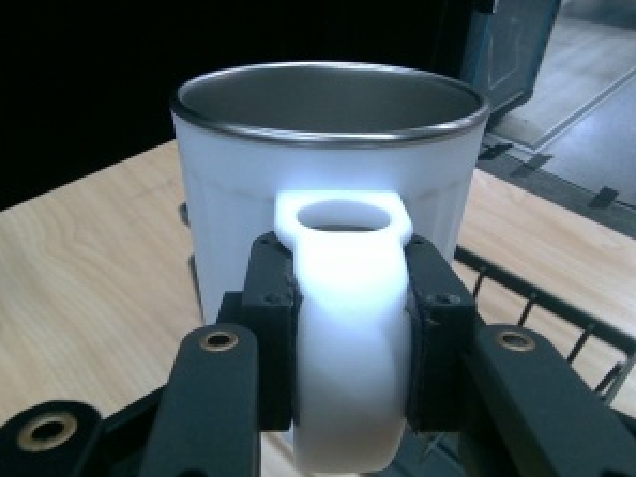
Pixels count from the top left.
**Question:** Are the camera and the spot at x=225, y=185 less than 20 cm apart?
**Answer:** yes

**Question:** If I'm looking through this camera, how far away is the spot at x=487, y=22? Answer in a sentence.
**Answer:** It's roughly 133.6 cm from the lens.

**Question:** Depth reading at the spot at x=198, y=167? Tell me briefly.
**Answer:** 11.9 cm.

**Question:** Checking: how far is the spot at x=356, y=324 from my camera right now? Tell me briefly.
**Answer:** Around 7.8 cm.

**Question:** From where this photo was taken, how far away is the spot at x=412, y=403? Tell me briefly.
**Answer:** Around 8.2 cm.

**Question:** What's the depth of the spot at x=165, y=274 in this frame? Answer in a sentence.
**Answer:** It's about 37.7 cm away.

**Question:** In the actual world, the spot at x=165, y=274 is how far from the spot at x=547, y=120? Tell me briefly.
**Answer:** Around 190.6 cm, point to point.

